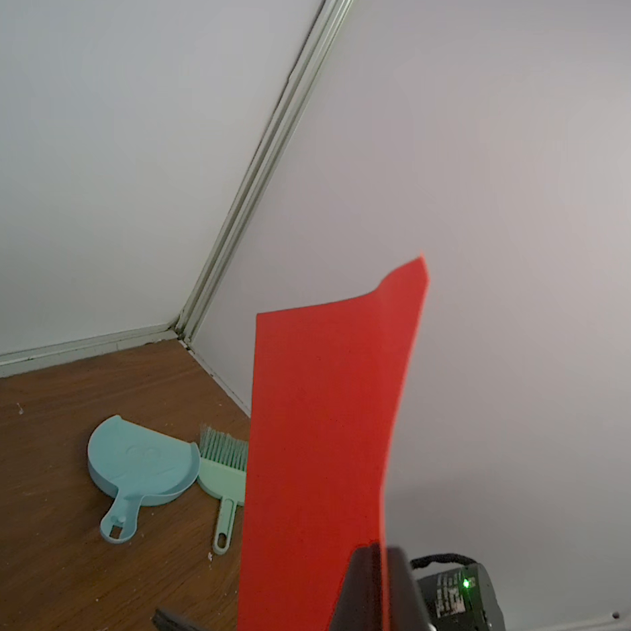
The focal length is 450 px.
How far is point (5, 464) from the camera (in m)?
0.53
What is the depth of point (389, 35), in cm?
68.2
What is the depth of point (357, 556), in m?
0.09
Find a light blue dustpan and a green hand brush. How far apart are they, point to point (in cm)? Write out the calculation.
Light blue dustpan: at (146, 466), depth ≈ 61.3 cm
Green hand brush: at (221, 477), depth ≈ 67.2 cm
Gap across the image ≈ 9.1 cm
Depth gap = 67.2 − 61.3 = 5.9 cm
Straight-line distance = √(gap across the image² + depth gap²) = √(9.1² + 5.9²) = 10.8 cm
